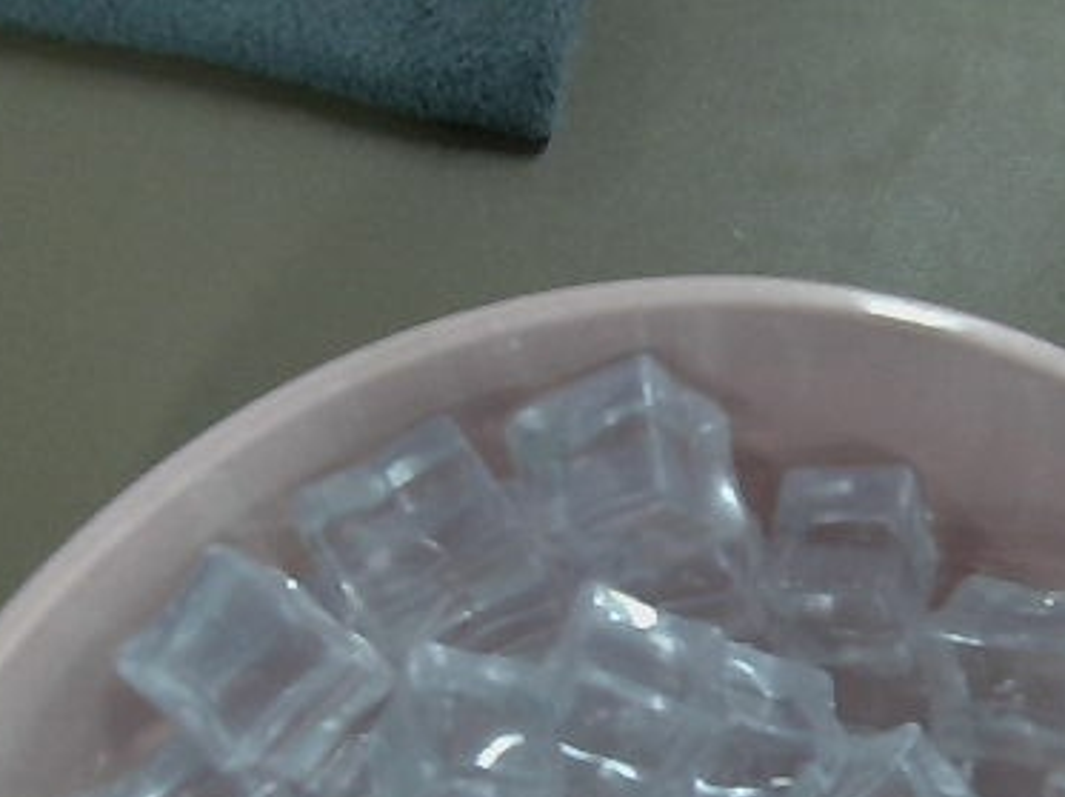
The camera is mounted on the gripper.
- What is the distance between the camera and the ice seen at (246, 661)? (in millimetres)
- I'd estimate 170mm.
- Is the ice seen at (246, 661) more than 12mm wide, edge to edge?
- Yes.
